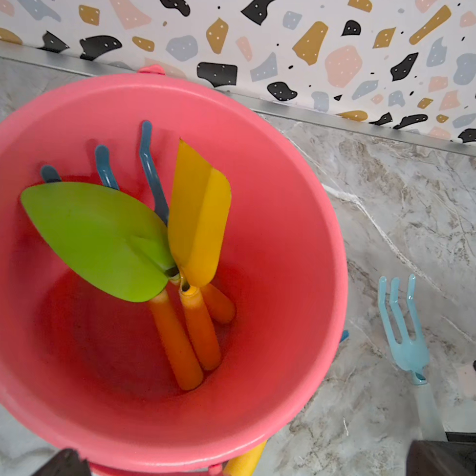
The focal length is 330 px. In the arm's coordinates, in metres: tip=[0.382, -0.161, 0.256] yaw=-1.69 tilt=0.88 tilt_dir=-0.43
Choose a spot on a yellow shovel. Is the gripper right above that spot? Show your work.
Yellow shovel: at (199, 215)
Spot straight below the gripper: (198, 442)
Offset right in the image ≈ -0.002 m
Offset up in the image ≈ 0.121 m
Image right, in the arm's axes = (cos(yaw), sin(yaw)) = (cos(-1.69), sin(-1.69)) = (-0.119, -0.993)
Image up, in the arm's axes = (-sin(yaw), cos(yaw)) = (0.993, -0.119)
Move = offset right × image right + offset up × image up = -0.002 × (-0.119, -0.993) + 0.121 × (0.993, -0.119) = (0.120, -0.012) m
Goal = tip + move = (0.382, -0.161) + (0.120, -0.012) = (0.502, -0.173) m
Distance to move = √(0.120² + (-0.012)²) = 0.121 m
Lined up (within 0.02 m)? 0.121 ≥ 0.02, so no
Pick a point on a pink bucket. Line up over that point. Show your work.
Pink bucket: at (271, 276)
Spot straight below the gripper: (198, 442)
Offset right in the image ≈ 0.073 m
Offset up in the image ≈ 0.112 m
Image right, in the arm's axes = (cos(yaw), sin(yaw)) = (cos(-1.69), sin(-1.69)) = (-0.119, -0.993)
Image up, in the arm's axes = (-sin(yaw), cos(yaw)) = (0.993, -0.119)
Move = offset right × image right + offset up × image up = 0.073 × (-0.119, -0.993) + 0.112 × (0.993, -0.119) = (0.103, -0.086) m
Goal = tip + move = (0.382, -0.161) + (0.103, -0.086) = (0.485, -0.247) m
Distance to move = √(0.103² + (-0.086)²) = 0.134 m
Already lined up (within 0.02 m)? 0.134 ≥ 0.02, so no
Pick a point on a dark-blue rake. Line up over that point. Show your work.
Dark-blue rake: at (150, 168)
Spot straight below the gripper: (198, 442)
Offset right in the image ≈ -0.034 m
Offset up in the image ≈ 0.166 m
Image right, in the arm's axes = (cos(yaw), sin(yaw)) = (cos(-1.69), sin(-1.69)) = (-0.119, -0.993)
Image up, in the arm's axes = (-sin(yaw), cos(yaw)) = (0.993, -0.119)
Move = offset right × image right + offset up × image up = -0.034 × (-0.119, -0.993) + 0.166 × (0.993, -0.119) = (0.169, 0.014) m
Goal = tip + move = (0.382, -0.161) + (0.169, 0.014) = (0.551, -0.147) m
Distance to move = √(0.169² + 0.014²) = 0.170 m
Already lined up (within 0.02 m)? 0.170 ≥ 0.02, so no
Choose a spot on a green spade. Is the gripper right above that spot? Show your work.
Green spade: at (98, 241)
Spot straight below the gripper: (198, 442)
Offset right in the image ≈ -0.059 m
Offset up in the image ≈ 0.106 m
Image right, in the arm's axes = (cos(yaw), sin(yaw)) = (cos(-1.69), sin(-1.69)) = (-0.119, -0.993)
Image up, in the arm's axes = (-sin(yaw), cos(yaw)) = (0.993, -0.119)
Move = offset right × image right + offset up × image up = -0.059 × (-0.119, -0.993) + 0.106 × (0.993, -0.119) = (0.112, 0.046) m
Goal = tip + move = (0.382, -0.161) + (0.112, 0.046) = (0.494, -0.115) m
Distance to move = √(0.112² + 0.046²) = 0.121 m
Lined up (within 0.02 m)? 0.121 ≥ 0.02, so no
